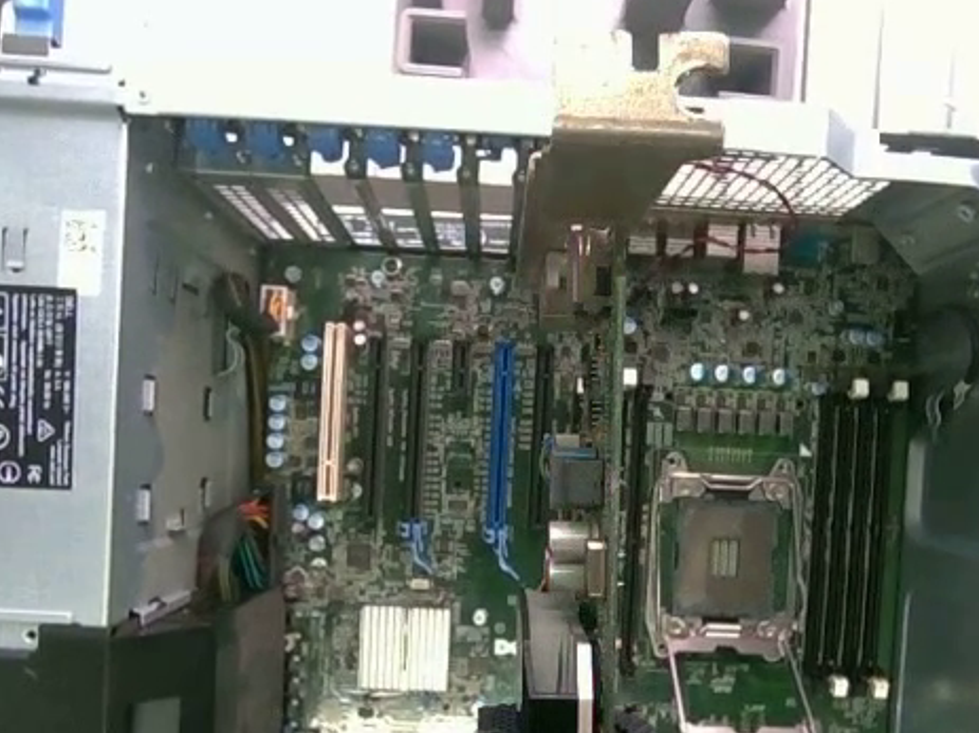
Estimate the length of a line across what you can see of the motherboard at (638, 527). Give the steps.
Physical span ≈ 30.6 cm
Endpoints: (286, 527), (897, 527)
Span in the image = 897 - 286 = 611 px
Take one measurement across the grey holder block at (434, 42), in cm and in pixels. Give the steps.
Physical span ≈ 3.5 cm
Endpoints: (397, 39), (469, 45)
Span in the image = sqrt((469 - 397)^2 + (45 - 39)^2) = 72 px
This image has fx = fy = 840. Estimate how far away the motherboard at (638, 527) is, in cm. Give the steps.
Depth = focal length * physical span / span in the image = 840 * 30.6 / 611 = 42.1 cm
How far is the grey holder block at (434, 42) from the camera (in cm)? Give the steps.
Depth = focal length * physical span / span in the image = 840 * 3.5 / 72 = 40.8 cm
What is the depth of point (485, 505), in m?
0.41
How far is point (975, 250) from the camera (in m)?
0.33
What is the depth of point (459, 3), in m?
0.42
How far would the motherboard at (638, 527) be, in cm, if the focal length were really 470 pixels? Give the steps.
Depth = focal length * physical span / span in the image = 470 * 30.6 / 611 = 23.5 cm
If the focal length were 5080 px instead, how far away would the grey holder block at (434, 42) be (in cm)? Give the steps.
Depth = focal length * physical span / span in the image = 5080 * 3.5 / 72 = 246.9 cm
